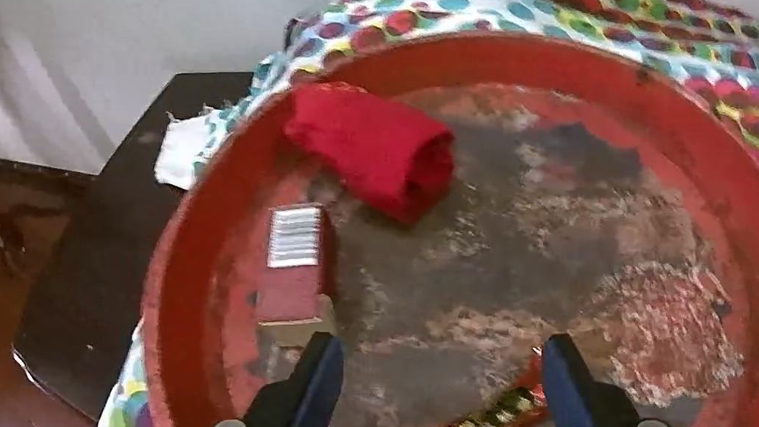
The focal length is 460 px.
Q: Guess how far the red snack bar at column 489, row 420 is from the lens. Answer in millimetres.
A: 162 millimetres
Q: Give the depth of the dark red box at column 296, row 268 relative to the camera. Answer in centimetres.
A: 19.5 centimetres
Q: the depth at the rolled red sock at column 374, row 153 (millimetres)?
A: 213 millimetres
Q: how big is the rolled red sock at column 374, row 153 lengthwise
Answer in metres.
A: 0.100 metres
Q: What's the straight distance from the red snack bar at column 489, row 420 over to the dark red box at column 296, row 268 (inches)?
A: 4.1 inches
